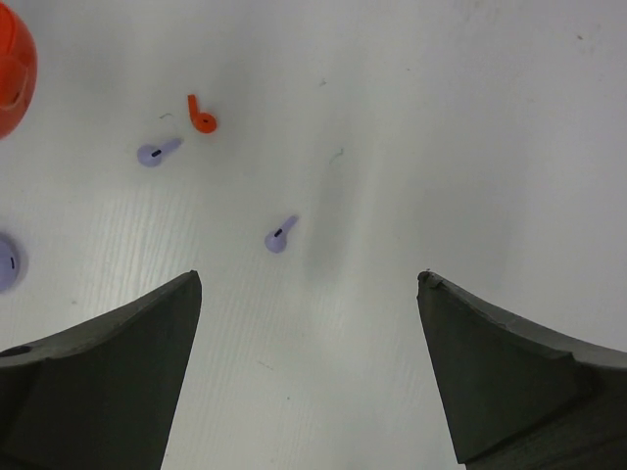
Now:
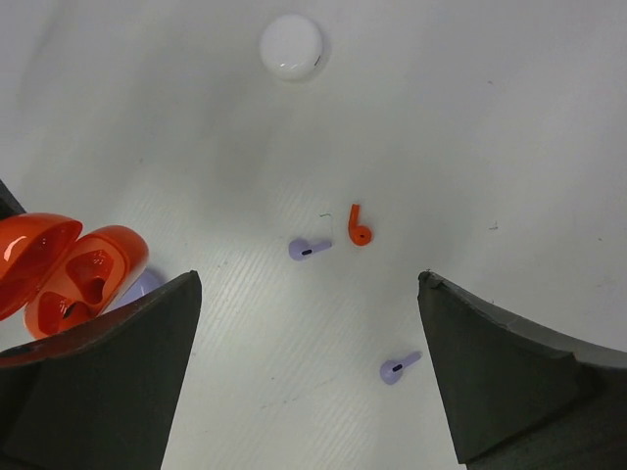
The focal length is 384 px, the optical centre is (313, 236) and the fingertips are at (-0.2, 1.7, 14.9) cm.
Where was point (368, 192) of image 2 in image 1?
[199, 80]
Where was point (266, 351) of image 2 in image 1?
[151, 267]
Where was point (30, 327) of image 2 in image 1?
out of view
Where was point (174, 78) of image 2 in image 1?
out of view
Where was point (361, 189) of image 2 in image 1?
[192, 78]
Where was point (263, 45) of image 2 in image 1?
out of view
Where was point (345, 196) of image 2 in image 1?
[177, 87]
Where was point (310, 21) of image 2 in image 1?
out of view
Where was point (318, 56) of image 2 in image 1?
out of view
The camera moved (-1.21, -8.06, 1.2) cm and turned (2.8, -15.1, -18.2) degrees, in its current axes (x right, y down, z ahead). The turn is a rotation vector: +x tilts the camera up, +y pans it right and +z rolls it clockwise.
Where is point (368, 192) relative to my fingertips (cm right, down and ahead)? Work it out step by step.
In image 1: (199, 80)
Lens distortion: small
Corrected for the turn = (199, 80) rotated by (-2.8, 15.1, 18.2) degrees = (351, 94)
Disparity in y = 94 - 192 = -98 px
Pixels from centre = 94 - 236 = -142 px
Depth = (focal length * move down - pixels from centre * move ahead) / disparity = (384 * (-8.06) - (-142) * 1.2) / (-98) = (-3095.04 - (-170.4)) / (-98) = -2924.64 / (-98) = 29.8 cm
Right of the camera = (x - centre x) * depth / focal length = (368 - 313) * 29.8 / 384 = 4.3 cm
Down from the camera = (y - centre y) * depth / focal length = (192 - 236) * 29.8 / 384 = -3.4 cm
Offset = (right, down, depth) - fingertips = (4.3, -3.4, 29.8) - (-0.2, 1.7, 14.9) = (4.5, -5.1, 14.9) cm
Is that point where the fingertips would close? no
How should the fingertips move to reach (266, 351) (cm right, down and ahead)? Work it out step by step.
In image 1: (151, 267)
Lens distortion: small
Corrected for the turn = (151, 267) rotated by (-2.8, 15.1, 18.2) degrees = (255, 250)
Disparity in y = 250 - 351 = -101 px
Pixels from centre = 250 - 236 = 14 px
Depth = (focal length * move down - pixels from centre * move ahead) / disparity = (384 * (-8.06) - 14 * 1.2) / (-101) = (-3095.04 - 16.8) / (-101) = -3111.84 / (-101) = 30.8 cm
Right of the camera = (x - centre x) * depth / focal length = (266 - 313) * 30.8 / 384 = -3.8 cm
Down from the camera = (y - centre y) * depth / focal length = (351 - 236) * 30.8 / 384 = 9.2 cm
Offset = (right, down, depth) - fingertips = (-3.8, 9.2, 30.8) - (-0.2, 1.7, 14.9) = (-3.6, 7.5, 15.9) cm
Is that point where the fingertips would close? no
